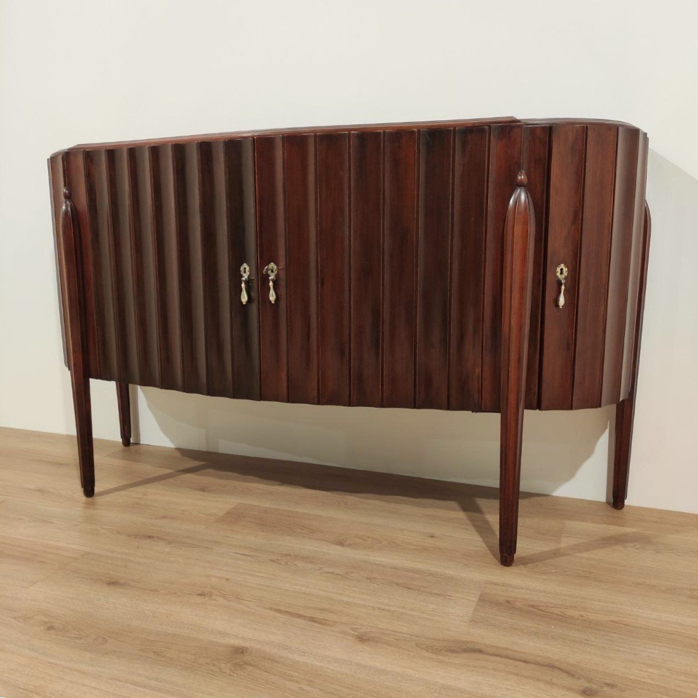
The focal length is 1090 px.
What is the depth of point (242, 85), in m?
3.038
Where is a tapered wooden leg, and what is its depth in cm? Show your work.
Location: (513, 359)
Edge pixels: (507, 565), (521, 171)
Size in pixels = √((521 - 507)² + (565 - 171)²) = 394 px
Physical size ≈ 85.0 cm
Distance from the camera = focal length · physical size / size in pixels = 1090 · 85.0 / 394 = 235.2 cm
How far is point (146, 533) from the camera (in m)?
2.644
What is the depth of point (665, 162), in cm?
267.4
